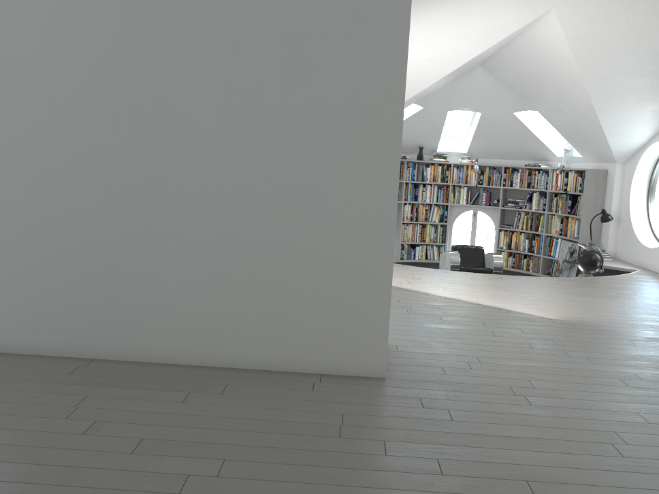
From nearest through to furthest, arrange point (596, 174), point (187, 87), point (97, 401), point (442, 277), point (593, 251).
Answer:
1. point (97, 401)
2. point (187, 87)
3. point (442, 277)
4. point (593, 251)
5. point (596, 174)

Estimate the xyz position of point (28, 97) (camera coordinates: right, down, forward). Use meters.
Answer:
(-1.65, -0.82, 3.30)

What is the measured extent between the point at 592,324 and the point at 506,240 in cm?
629

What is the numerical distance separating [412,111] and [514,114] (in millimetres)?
1704

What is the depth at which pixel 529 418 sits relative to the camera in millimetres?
2990

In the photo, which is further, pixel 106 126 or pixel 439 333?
pixel 439 333

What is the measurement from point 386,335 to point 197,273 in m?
1.12

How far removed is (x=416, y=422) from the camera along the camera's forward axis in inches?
113

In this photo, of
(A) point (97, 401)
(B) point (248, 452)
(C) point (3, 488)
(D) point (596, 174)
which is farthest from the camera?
(D) point (596, 174)

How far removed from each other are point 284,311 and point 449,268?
6.15 metres

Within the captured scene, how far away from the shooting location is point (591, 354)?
4.13 meters

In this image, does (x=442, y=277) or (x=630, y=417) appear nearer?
(x=630, y=417)

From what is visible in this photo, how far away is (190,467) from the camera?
234 cm

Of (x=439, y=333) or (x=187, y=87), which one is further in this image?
(x=439, y=333)

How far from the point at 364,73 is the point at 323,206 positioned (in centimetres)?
75

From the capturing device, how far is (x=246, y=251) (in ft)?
11.1

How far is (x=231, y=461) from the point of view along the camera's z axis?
240 cm

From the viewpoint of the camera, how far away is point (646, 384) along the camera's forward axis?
3.59 metres

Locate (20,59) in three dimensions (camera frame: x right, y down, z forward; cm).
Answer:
(-169, -102, 327)

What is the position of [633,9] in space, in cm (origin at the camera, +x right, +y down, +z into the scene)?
(300, -235, 584)

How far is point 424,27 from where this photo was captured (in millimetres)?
6350

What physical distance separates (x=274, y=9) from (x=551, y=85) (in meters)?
5.86

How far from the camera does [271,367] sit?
345 centimetres
